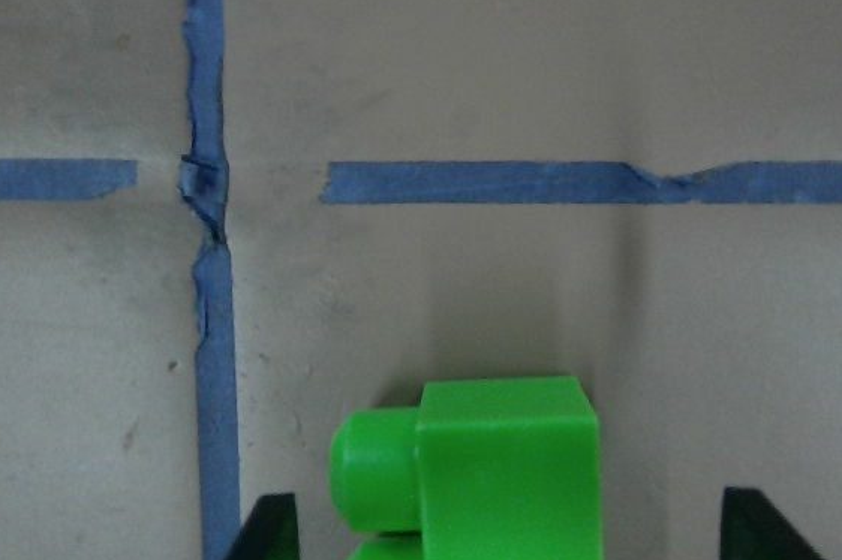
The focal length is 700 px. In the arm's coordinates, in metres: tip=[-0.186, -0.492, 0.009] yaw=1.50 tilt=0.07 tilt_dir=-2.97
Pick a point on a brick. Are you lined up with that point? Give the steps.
Brick: pixel (489, 497)
Going straight down, the gripper lands at: (505, 506)
Error right in the image: about -0.004 m
Error up in the image: about 0.009 m
Image right, in the arm's axes = (cos(yaw), sin(yaw)) = (cos(1.50), sin(1.50)) = (0.071, 0.997)
Image up, in the arm's axes = (-sin(yaw), cos(yaw)) = (-0.997, 0.071)
Move = error right * image right + error up * image up = -0.004 * (0.071, 0.997) + 0.009 * (-0.997, 0.071) = (-0.009, -0.003) m
Target = tip + move = (-0.186, -0.492) + (-0.009, -0.003) = (-0.195, -0.495) m
Distance to move = sqrt((-0.009)^2 + (-0.003)^2) = 0.009 m
Lined up (within 0.02 m)? 0.009 < 0.02, so yes
